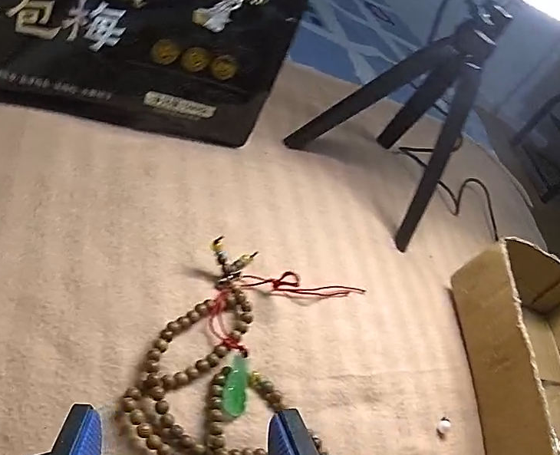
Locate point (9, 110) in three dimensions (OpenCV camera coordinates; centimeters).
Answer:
(-16.9, -8.2, 26.3)

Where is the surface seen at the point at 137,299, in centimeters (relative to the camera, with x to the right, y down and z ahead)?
(-7.1, 3.6, 22.7)

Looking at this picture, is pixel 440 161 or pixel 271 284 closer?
pixel 271 284

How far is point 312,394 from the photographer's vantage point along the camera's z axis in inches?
9.60

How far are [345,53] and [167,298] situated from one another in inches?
19.67

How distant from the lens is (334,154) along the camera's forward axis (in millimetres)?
406

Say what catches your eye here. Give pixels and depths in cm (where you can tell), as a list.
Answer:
- green pendant (235, 393): 21.5 cm
- black snack bag (119, 15): 26.2 cm
- black tripod (436, 89): 38.3 cm
- brown wooden bead necklace (180, 407)
- box (525, 307)

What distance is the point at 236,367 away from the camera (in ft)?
0.722

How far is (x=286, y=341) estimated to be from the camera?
0.257 meters

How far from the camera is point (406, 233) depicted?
37.4cm

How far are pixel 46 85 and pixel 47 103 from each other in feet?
0.044

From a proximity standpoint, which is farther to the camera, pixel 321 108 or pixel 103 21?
pixel 321 108

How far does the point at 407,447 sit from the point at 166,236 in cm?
18.9

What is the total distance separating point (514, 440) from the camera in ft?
0.855

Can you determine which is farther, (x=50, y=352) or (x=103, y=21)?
(x=103, y=21)

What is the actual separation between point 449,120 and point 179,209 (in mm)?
211

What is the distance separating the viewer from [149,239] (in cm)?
25.4

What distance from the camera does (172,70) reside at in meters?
0.290
